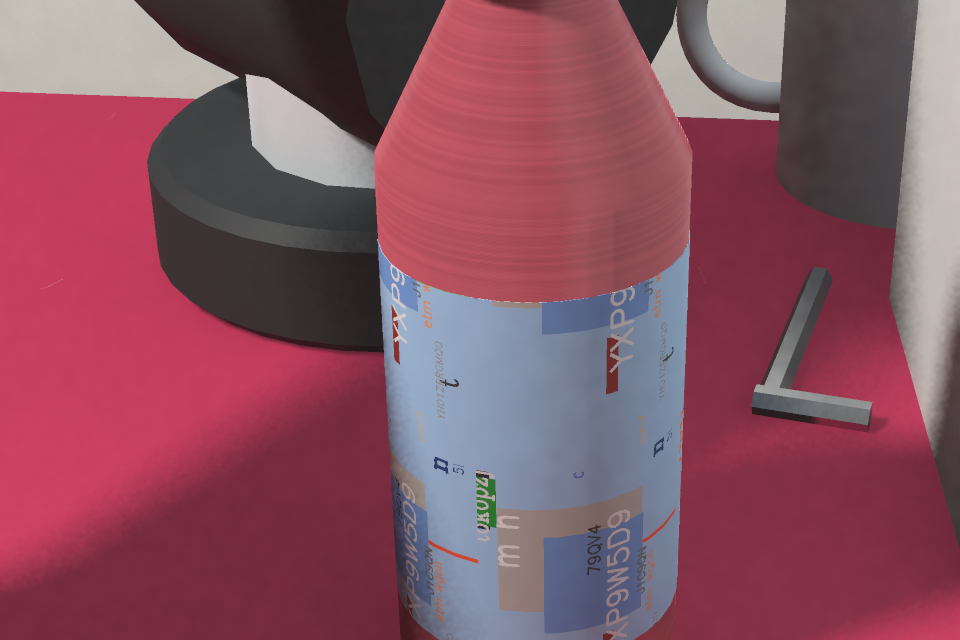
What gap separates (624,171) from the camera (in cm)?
28.8

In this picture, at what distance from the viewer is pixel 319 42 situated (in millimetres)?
423

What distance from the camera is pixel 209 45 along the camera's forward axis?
0.487 m

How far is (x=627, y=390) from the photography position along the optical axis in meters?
0.305

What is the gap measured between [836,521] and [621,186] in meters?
0.135

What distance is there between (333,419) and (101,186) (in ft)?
0.548

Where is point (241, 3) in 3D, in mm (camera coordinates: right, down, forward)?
(-60, -80, 447)

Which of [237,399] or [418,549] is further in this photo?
[237,399]

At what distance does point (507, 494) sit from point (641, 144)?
0.218ft

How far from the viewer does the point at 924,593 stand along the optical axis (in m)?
0.368

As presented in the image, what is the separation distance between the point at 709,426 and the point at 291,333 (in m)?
0.113

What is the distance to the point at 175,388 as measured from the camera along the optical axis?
1.474ft

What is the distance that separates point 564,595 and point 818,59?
0.245m

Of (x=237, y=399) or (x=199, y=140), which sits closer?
(x=237, y=399)

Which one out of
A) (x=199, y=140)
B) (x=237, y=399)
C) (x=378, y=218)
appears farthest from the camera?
(x=199, y=140)

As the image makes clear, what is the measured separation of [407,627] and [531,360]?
7.6 centimetres

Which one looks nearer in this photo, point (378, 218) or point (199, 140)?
point (378, 218)

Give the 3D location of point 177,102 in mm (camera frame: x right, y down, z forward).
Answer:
(-107, -77, 625)

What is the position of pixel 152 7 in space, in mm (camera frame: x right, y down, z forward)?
(-92, -88, 495)

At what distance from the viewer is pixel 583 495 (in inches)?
12.26

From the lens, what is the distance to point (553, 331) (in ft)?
0.966

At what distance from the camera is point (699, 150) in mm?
576

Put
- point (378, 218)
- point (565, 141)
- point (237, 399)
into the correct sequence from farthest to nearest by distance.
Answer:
point (237, 399) → point (378, 218) → point (565, 141)
